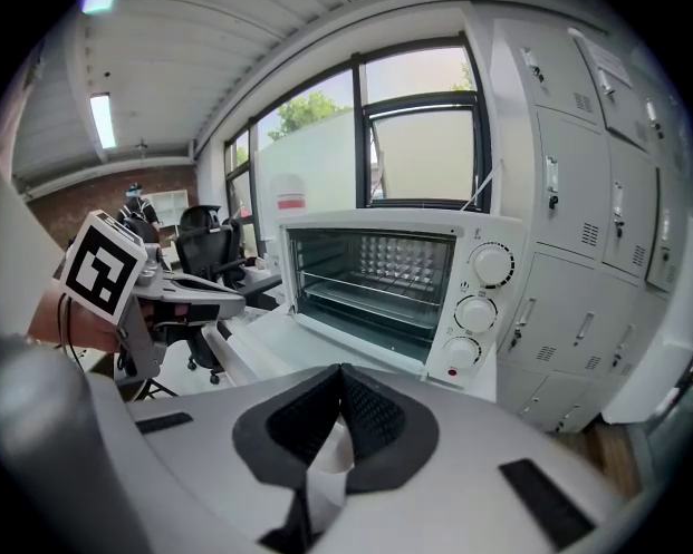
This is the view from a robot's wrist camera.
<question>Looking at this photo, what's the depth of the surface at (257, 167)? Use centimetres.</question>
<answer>About 193.3 centimetres.</answer>
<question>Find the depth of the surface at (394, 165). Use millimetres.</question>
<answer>About 1225 millimetres.</answer>
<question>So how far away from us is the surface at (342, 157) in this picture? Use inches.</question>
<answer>About 51.3 inches.</answer>
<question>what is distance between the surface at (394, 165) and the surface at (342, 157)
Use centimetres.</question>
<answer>About 45.3 centimetres.</answer>
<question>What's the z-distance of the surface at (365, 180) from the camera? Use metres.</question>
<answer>About 1.237 metres.</answer>
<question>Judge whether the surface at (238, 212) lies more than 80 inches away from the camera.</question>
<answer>Yes.</answer>
